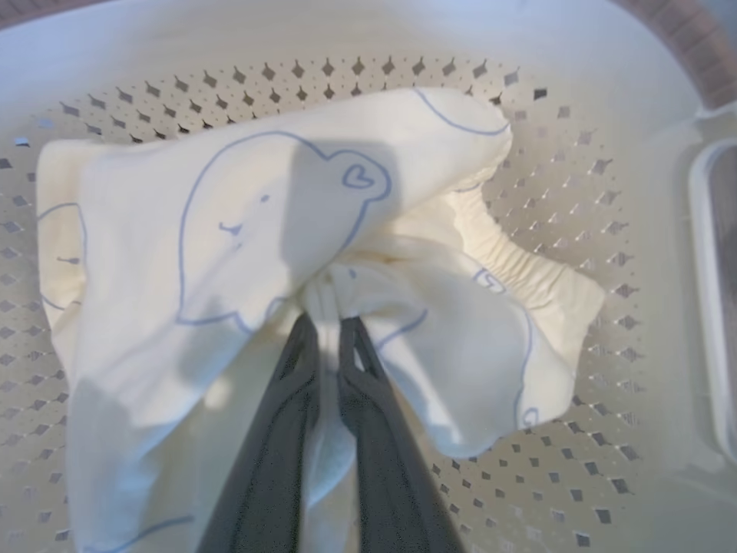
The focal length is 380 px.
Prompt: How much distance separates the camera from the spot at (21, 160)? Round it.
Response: 17 cm

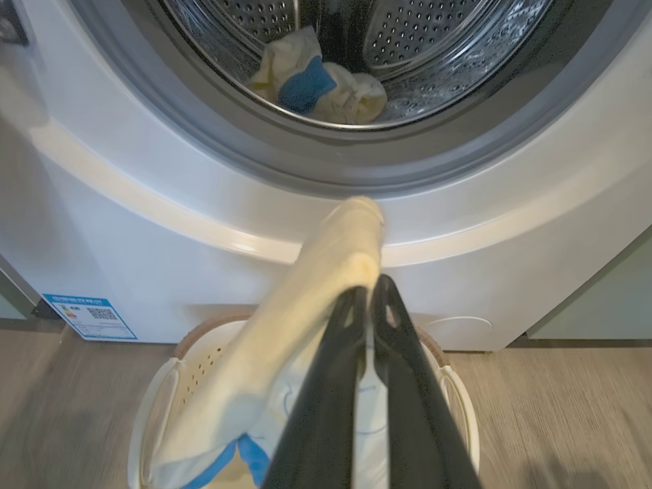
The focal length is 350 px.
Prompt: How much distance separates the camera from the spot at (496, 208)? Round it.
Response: 29 cm

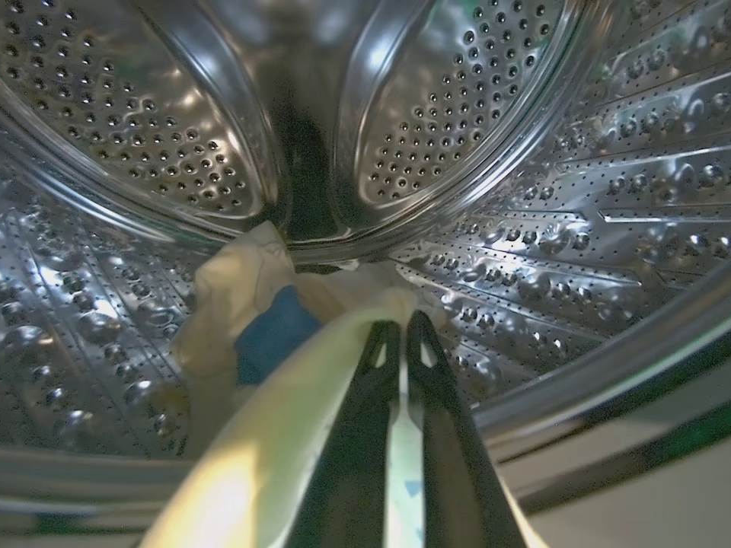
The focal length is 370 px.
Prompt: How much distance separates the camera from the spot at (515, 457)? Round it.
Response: 15 cm

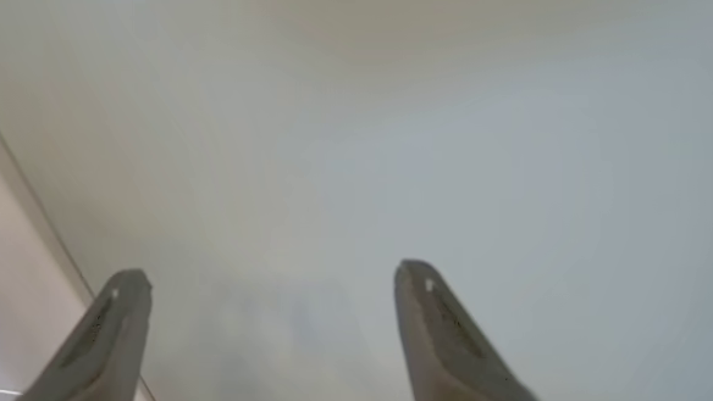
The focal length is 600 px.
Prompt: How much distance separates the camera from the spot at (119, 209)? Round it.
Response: 26 cm

